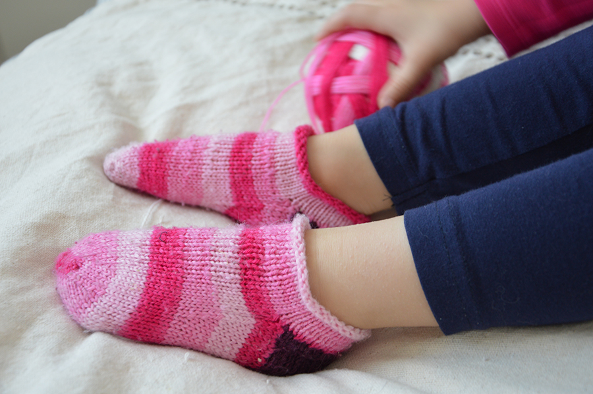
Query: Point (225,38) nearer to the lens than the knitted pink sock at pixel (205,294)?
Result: Nope.
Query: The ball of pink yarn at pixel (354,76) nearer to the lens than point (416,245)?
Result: Nope.
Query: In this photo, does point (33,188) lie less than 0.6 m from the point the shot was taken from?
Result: Yep.
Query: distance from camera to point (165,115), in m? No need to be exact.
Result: 0.38 m.
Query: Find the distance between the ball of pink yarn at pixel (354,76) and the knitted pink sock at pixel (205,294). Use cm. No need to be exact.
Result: 17 cm.
